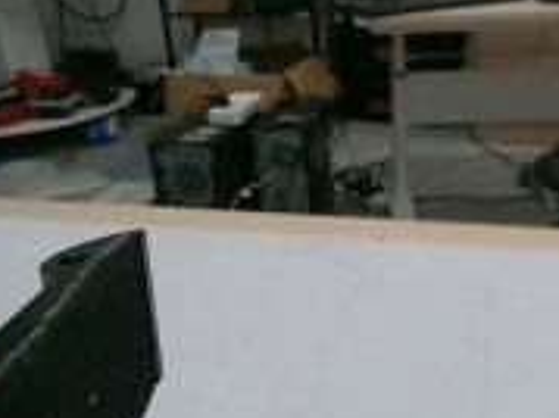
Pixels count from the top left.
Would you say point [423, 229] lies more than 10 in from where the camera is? yes
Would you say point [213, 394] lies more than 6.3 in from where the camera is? yes
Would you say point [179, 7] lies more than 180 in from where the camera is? no
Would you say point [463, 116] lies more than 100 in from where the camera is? no
